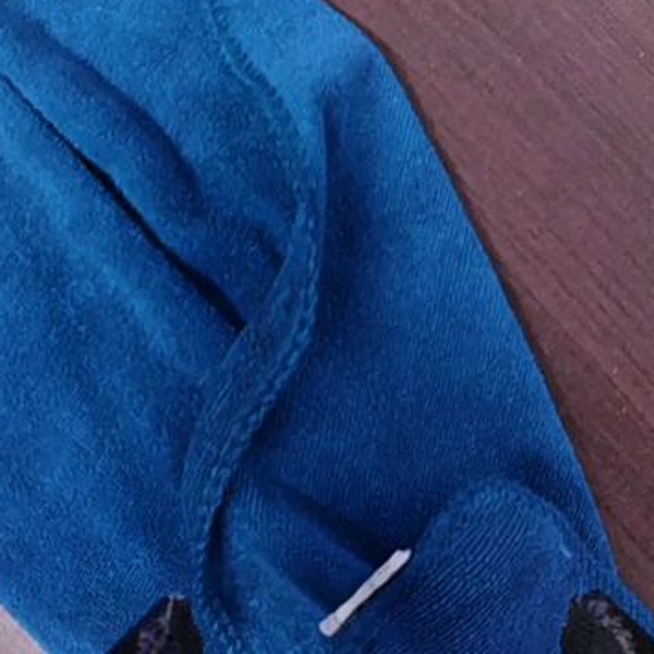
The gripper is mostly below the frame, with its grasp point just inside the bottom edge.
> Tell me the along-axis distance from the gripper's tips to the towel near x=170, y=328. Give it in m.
0.061 m
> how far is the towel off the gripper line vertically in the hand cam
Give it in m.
up by 0.025 m
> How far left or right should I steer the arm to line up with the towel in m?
left by 0.049 m
